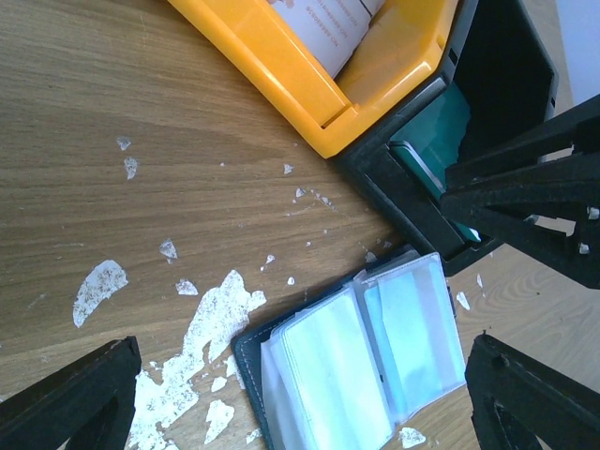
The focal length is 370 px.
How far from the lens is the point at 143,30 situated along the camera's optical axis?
0.168 meters

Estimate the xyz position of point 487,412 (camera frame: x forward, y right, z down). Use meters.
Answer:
(0.084, 0.044, 0.043)

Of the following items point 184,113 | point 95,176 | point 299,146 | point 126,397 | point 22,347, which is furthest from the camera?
point 299,146

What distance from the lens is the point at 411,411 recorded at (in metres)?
0.229

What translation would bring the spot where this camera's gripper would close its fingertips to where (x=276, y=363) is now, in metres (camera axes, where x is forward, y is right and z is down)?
(0.076, -0.011, 0.029)

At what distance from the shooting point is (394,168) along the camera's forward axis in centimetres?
19.8

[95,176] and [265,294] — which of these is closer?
[95,176]

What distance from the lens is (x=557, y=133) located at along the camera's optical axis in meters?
0.168

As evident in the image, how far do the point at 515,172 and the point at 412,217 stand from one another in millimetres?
65

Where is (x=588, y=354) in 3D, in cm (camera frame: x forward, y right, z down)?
(47.7, 38.0, 16.5)

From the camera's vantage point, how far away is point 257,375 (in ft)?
0.583

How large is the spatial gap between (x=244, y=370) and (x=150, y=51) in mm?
157

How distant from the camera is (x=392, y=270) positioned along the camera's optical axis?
224 mm

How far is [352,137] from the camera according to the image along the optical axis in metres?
0.184

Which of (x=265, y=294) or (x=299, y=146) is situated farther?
(x=299, y=146)

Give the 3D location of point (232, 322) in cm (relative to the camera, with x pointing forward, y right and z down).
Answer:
(17.9, -3.2, 4.5)

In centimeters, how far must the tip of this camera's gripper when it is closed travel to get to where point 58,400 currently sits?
5.3

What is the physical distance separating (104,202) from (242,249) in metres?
0.066

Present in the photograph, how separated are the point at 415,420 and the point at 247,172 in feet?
0.669

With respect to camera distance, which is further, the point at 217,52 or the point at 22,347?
the point at 217,52

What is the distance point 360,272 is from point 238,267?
0.278ft

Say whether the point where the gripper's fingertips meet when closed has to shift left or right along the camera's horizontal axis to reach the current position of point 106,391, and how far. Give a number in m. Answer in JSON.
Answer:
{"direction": "left", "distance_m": 0.043}

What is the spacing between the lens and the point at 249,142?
7.74 inches

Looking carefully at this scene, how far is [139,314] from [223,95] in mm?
115

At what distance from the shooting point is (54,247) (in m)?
0.138

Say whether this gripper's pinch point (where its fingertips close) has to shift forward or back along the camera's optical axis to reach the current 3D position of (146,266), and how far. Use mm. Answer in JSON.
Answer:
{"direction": "forward", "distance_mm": 62}

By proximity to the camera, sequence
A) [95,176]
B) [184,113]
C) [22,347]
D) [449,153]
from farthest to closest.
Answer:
1. [449,153]
2. [184,113]
3. [95,176]
4. [22,347]
